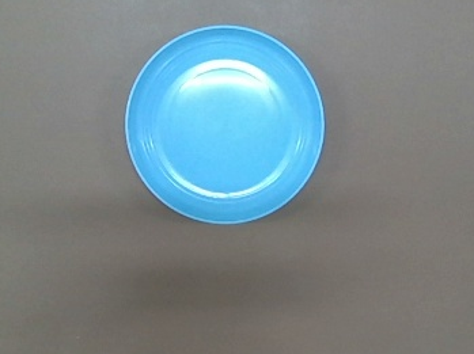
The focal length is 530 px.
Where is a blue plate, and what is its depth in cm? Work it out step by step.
Position in the image: (227, 122)
Edges: (124, 125), (325, 125)
Size in pixels = 325 - 124 = 201 px
True size: about 20.1 cm
Distance from the camera = focal length * true size / size in pixels = 530 * 20.1 / 201 = 53.0 cm
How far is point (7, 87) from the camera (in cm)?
53.1
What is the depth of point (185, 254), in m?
0.570
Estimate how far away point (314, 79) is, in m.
0.545
